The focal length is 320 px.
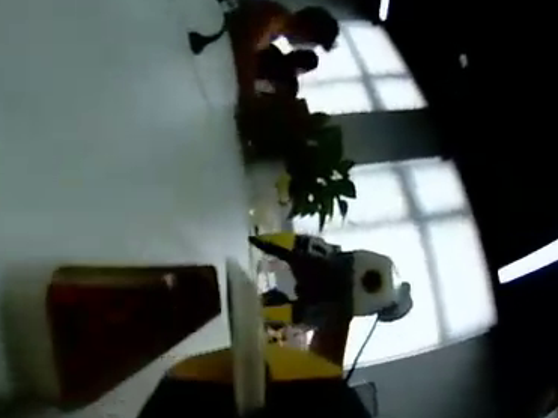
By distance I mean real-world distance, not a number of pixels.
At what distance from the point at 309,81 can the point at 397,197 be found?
1640 mm

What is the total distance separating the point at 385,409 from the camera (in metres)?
2.183

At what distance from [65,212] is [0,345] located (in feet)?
0.376

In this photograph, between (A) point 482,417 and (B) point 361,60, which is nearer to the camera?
(A) point 482,417

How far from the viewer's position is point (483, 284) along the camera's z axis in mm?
2491

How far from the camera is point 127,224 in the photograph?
0.938ft

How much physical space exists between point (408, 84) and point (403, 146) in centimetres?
95.9

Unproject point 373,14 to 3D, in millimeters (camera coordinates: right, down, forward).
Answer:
(1439, -2829, 3840)

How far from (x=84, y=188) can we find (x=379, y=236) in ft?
8.815

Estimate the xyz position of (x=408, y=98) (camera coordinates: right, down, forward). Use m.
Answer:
(1.508, -1.264, 3.275)

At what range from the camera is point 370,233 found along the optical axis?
2.699 m

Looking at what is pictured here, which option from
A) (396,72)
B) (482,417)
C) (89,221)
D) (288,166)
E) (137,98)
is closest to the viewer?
(89,221)

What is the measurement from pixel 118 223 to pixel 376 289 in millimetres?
269

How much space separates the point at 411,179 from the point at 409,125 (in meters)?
0.643

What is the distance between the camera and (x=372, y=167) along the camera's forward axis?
9.590 ft

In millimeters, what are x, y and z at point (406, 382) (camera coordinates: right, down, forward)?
(1122, 1472, 2250)

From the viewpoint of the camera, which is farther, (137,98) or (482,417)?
(482,417)

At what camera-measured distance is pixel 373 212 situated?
2.764 metres

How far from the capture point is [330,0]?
3933mm

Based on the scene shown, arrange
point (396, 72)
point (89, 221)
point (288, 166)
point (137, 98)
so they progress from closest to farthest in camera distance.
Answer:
point (89, 221) < point (137, 98) < point (288, 166) < point (396, 72)

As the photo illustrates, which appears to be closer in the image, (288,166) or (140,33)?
(140,33)

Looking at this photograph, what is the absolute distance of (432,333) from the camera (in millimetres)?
2378

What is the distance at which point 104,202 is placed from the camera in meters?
0.254
